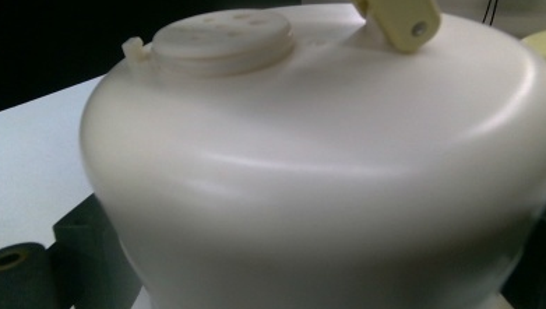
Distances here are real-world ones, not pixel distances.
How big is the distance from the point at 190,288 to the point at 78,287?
0.04 meters

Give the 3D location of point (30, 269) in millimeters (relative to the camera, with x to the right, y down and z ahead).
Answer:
(-52, 25, 66)

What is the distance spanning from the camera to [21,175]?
226 millimetres

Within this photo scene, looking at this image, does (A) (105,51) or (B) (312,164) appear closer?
(B) (312,164)

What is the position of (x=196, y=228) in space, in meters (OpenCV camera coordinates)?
(-0.014, 0.013, 0.054)

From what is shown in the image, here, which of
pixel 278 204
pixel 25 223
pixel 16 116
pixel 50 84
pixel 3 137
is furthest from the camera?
pixel 50 84

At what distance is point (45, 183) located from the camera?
0.707 feet

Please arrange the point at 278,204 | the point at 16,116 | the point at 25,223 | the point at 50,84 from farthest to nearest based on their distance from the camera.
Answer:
1. the point at 50,84
2. the point at 16,116
3. the point at 25,223
4. the point at 278,204

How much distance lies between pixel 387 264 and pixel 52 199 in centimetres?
22.4

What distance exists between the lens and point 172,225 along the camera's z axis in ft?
0.18

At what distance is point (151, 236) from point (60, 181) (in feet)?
0.66

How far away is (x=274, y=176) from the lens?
5.3 cm

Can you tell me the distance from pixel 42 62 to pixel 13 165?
0.54 meters

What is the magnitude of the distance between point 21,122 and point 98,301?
11.78 inches

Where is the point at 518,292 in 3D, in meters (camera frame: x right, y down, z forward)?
(0.067, 0.038, 0.082)

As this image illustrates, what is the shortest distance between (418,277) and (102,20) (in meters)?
0.84

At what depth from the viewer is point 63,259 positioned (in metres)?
0.08

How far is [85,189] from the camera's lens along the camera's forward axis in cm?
20.6

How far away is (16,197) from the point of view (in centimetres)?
20.6

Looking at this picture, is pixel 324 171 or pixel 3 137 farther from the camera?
pixel 3 137

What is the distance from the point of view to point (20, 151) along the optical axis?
25.2 cm

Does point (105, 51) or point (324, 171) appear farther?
point (105, 51)

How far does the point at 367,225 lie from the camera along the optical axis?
0.160 feet
